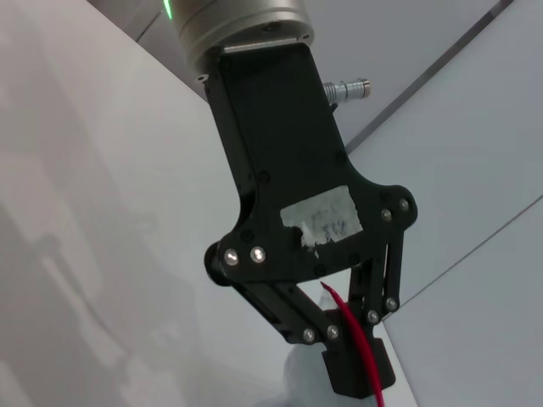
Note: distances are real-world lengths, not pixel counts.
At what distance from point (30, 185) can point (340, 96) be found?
20.8cm

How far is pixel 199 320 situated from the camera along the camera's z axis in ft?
1.06

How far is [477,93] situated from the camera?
0.75 meters

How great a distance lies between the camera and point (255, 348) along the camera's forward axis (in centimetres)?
34.6

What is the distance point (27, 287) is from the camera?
24.4 cm

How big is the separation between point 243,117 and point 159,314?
0.19 meters

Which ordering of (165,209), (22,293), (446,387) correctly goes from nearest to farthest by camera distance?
1. (22,293)
2. (165,209)
3. (446,387)

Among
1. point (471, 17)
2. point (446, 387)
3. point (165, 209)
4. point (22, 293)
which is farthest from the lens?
point (471, 17)

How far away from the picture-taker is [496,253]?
0.60 m

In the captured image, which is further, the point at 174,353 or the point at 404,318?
the point at 404,318

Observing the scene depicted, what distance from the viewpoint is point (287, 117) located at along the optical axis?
0.15 meters

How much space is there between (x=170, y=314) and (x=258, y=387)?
72 millimetres

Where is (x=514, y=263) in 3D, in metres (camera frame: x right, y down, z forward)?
(0.263, 0.065, 0.576)

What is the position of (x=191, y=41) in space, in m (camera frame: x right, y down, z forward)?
(-0.024, -0.045, 0.143)

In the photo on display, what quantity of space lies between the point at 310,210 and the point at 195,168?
0.35 metres

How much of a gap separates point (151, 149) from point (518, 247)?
0.41 meters

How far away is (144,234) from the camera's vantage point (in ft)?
1.12

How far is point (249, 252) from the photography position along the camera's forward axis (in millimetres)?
134

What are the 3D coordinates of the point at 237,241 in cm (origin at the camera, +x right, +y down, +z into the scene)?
(-1.0, 1.0, 13.4)

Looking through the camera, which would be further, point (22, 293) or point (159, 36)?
point (159, 36)

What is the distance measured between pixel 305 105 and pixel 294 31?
0.02 metres

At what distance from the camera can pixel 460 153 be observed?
28.33 inches

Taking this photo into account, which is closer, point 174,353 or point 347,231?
point 347,231
